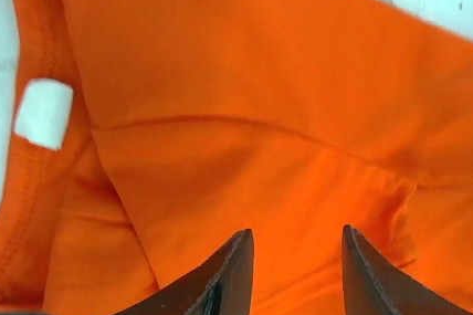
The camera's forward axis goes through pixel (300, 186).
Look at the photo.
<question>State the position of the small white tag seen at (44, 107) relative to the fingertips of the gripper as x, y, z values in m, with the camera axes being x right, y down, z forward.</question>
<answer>(-0.101, -0.050, 0.023)</answer>
